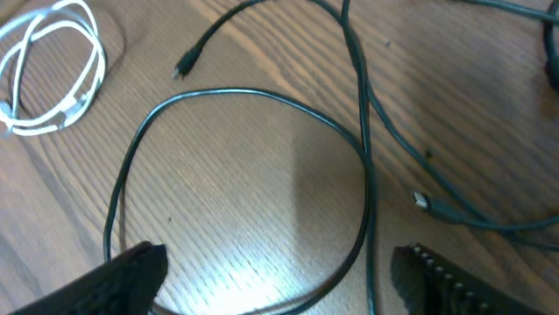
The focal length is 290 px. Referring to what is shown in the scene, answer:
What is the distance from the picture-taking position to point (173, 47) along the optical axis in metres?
0.24

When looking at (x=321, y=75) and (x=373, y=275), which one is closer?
(x=373, y=275)

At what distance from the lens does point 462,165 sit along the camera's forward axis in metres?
0.18

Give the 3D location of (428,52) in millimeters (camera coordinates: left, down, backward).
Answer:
(-110, -77, -207)

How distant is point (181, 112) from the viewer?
0.745 feet

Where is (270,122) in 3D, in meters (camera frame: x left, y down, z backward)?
(0.007, -0.026, -0.213)

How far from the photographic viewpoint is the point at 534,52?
195mm

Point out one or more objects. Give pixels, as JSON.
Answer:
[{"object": "white cable", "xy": [96, 71]}, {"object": "black cables", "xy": [236, 90]}]

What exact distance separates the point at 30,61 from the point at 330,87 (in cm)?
27.8

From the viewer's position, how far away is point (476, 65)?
19.9 cm

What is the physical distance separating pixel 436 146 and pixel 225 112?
0.15 m

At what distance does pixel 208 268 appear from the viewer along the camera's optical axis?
19.6 centimetres

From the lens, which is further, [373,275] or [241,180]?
[241,180]

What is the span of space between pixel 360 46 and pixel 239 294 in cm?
20.0

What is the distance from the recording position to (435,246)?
177 mm

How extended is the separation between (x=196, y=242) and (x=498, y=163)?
21.0 centimetres

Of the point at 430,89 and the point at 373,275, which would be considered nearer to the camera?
the point at 373,275

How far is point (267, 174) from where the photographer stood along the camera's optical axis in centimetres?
20.5
